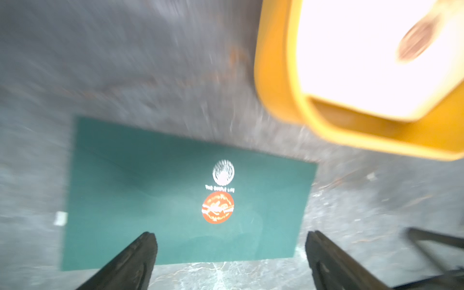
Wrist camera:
How long does the dark green envelope measure from end to end?
(A) 617 millimeters
(B) 369 millimeters
(C) 220 millimeters
(C) 220 millimeters

Give the depth of the red seal sticker relative to the camera.
(A) 89 millimeters
(B) 155 millimeters
(B) 155 millimeters

What gripper opening do I need for the red seal sticker?
(A) 18 millimeters
(B) 31 millimeters
(B) 31 millimeters

